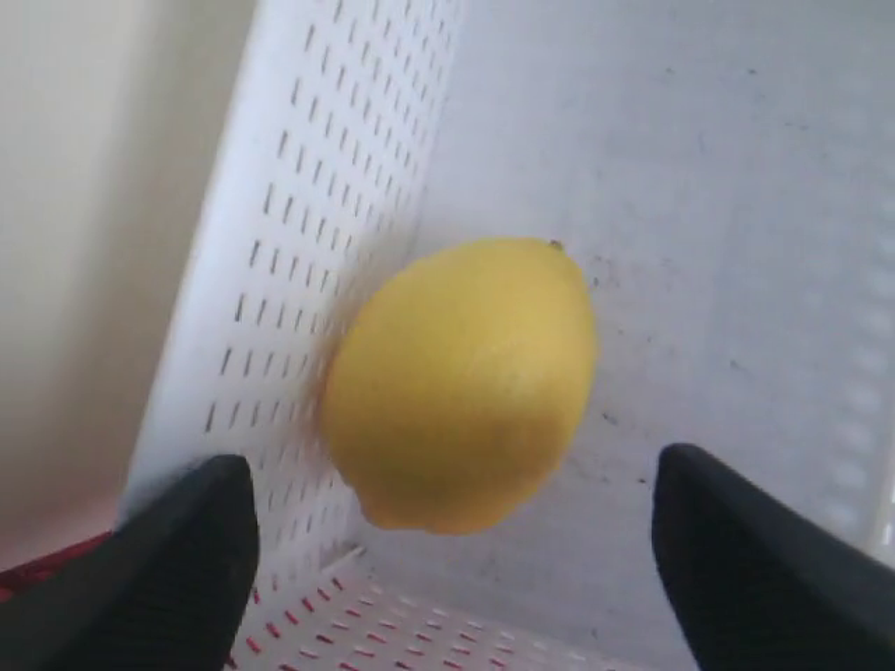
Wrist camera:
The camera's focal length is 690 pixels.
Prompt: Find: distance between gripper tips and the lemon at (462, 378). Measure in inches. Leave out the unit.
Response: 0.9

